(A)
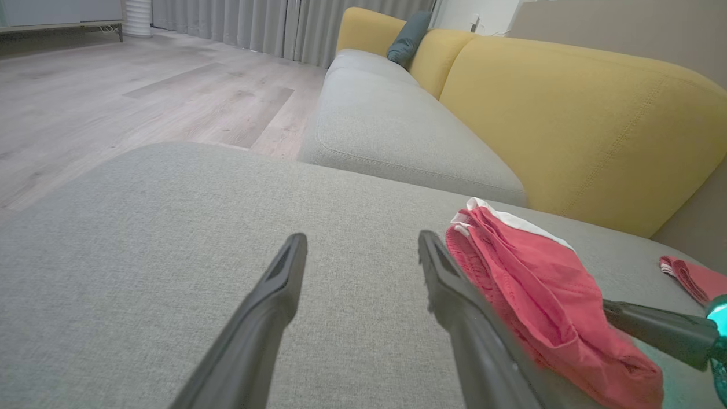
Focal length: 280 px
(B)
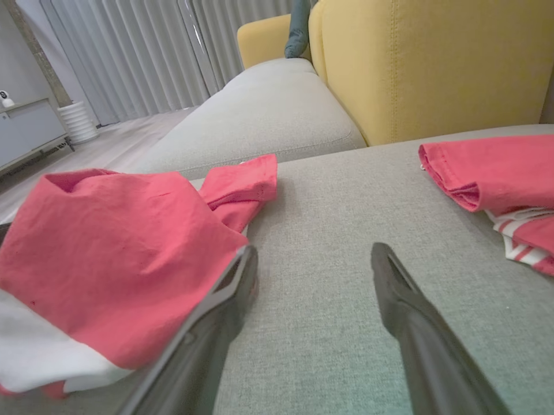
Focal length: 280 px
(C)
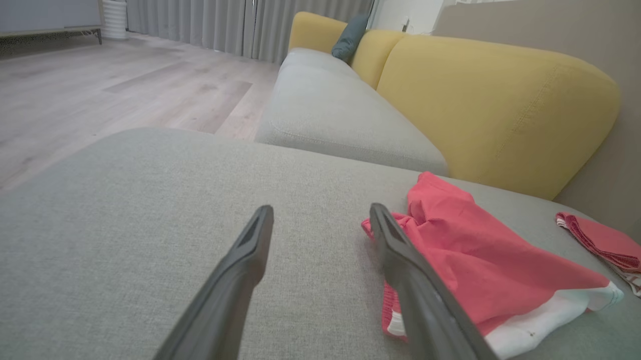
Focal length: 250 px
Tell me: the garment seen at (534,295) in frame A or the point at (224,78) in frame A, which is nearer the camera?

the garment seen at (534,295) in frame A

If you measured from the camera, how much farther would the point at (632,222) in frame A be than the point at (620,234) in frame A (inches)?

5.3 in

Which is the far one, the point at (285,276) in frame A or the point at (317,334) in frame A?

the point at (317,334) in frame A

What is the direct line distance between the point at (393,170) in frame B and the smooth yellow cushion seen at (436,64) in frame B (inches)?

10.9 in

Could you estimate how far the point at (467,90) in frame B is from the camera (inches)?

18.3 in

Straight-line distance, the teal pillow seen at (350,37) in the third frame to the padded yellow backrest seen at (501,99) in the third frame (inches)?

78.2 in

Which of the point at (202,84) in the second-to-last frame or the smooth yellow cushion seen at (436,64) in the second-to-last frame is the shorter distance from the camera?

the smooth yellow cushion seen at (436,64) in the second-to-last frame

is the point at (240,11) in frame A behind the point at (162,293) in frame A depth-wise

yes

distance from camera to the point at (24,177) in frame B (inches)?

99.4 in

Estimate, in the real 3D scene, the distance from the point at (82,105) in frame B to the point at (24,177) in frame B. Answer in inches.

44.6 in

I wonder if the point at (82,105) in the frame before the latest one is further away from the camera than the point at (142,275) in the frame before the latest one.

yes

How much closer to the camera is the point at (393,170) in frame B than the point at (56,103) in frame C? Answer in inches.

32.7 in

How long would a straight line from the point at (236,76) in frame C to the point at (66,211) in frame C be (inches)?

99.2 in

